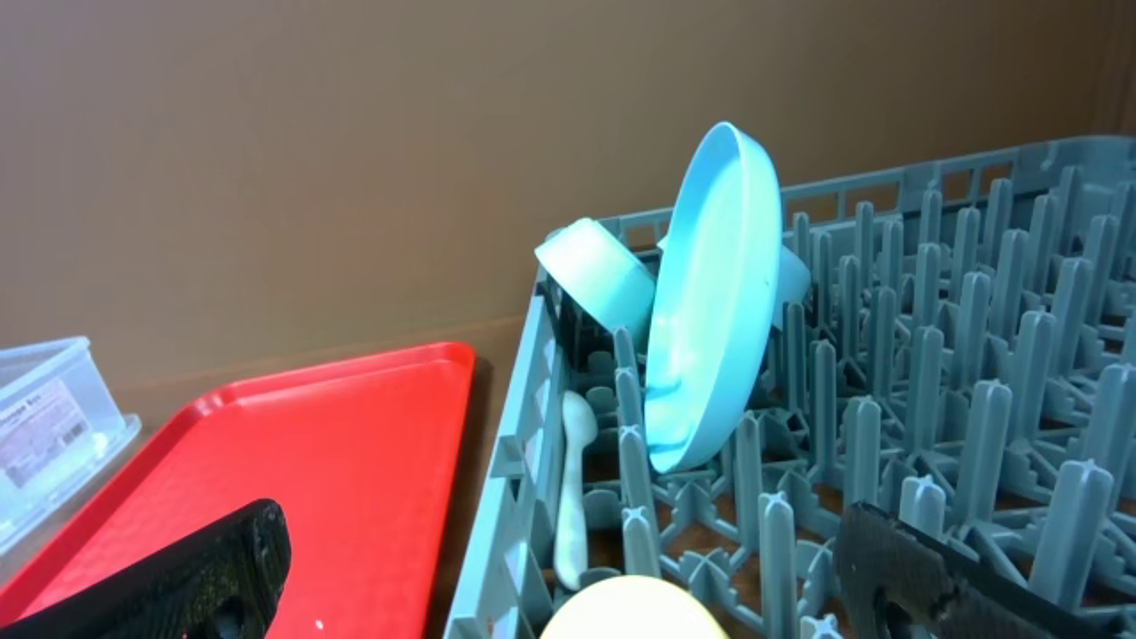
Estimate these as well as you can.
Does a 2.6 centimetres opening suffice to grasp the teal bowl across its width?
Nope
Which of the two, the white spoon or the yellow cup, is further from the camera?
white spoon
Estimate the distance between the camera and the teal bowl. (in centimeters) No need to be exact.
40
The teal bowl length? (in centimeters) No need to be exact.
9
